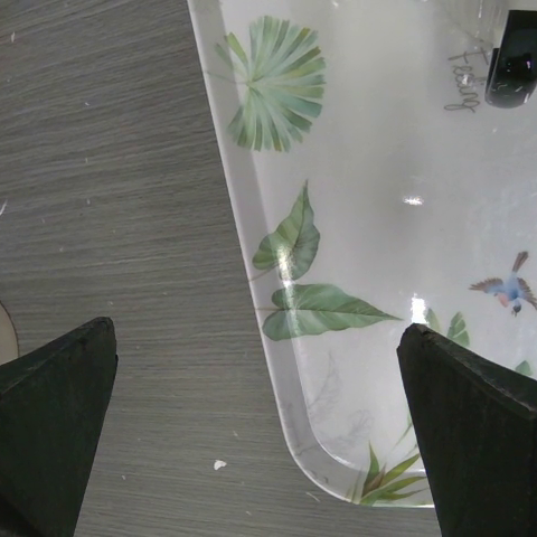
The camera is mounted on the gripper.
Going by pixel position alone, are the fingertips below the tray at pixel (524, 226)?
Yes.
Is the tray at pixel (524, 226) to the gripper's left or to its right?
Right.
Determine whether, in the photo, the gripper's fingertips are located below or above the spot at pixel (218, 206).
Below.
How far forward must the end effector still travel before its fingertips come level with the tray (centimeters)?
8.3 cm.
